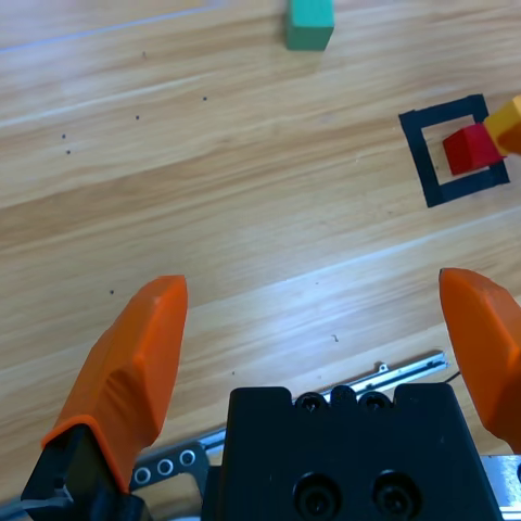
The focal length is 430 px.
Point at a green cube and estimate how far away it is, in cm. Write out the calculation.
Position in the image: (308, 16)
Endpoints: (287, 25), (333, 25)
Apparent size = 333 - 287 = 46 px
Real size ~ 4.4 cm
Depth = focal length * real size / apparent size = 430 * 4.4 / 46 = 41.1 cm
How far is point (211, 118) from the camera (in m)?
0.418
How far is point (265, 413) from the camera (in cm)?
7.6
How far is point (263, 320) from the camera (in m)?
0.413
